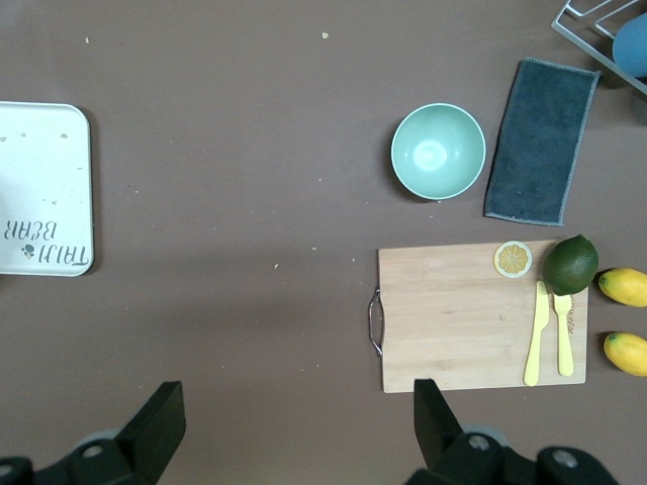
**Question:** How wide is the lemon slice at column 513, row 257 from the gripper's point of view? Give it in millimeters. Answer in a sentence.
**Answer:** In reality, the lemon slice at column 513, row 257 is 58 mm wide.

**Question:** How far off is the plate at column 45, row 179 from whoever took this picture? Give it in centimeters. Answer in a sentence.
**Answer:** The plate at column 45, row 179 appears at a camera distance of 60.7 cm.

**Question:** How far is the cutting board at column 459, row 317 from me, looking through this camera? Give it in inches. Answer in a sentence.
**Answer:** Along the camera's viewing axis, the cutting board at column 459, row 317 is 24.2 in out.

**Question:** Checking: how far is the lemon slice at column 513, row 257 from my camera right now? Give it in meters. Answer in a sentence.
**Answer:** The lemon slice at column 513, row 257 is at a depth of 0.601 m.

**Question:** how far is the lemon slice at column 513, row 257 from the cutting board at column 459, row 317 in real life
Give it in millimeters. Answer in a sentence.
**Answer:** The actual distance between the cutting board at column 459, row 317 and the lemon slice at column 513, row 257 is close to 125 mm.

